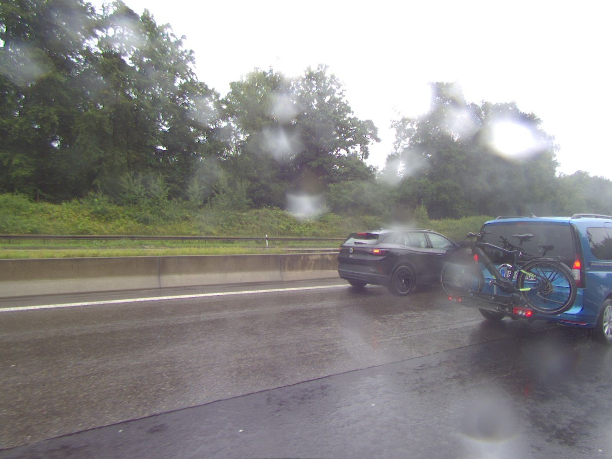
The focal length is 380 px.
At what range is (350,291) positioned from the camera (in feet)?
28.7

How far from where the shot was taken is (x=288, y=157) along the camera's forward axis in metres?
53.9

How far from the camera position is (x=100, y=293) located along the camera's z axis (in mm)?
8309

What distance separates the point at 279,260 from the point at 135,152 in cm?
3590

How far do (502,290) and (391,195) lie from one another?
61.8 meters

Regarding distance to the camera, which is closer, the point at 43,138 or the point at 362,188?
the point at 43,138

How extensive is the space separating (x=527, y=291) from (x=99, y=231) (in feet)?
108

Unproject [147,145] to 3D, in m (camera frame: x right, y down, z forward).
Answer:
(-21.70, -11.06, 50.56)

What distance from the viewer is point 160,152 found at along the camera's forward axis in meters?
49.3

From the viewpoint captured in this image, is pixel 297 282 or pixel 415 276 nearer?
pixel 415 276

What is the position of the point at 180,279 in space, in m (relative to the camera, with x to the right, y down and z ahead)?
(-3.23, 1.24, 9.52)

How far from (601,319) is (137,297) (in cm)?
796

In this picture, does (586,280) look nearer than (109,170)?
Yes

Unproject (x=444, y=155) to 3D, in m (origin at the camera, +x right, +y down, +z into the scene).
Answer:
(24.66, -12.72, 68.63)

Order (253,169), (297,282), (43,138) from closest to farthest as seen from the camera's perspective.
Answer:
(297,282) < (43,138) < (253,169)

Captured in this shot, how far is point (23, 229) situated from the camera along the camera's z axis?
2805cm

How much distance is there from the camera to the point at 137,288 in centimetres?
884

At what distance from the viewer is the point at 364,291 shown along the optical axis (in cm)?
901

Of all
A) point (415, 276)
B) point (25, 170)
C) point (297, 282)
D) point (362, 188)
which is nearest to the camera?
point (415, 276)

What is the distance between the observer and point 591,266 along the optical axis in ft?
17.3

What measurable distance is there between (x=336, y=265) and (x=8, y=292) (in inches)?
277

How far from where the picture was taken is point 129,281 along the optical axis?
8910 mm

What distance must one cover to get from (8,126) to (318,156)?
109ft
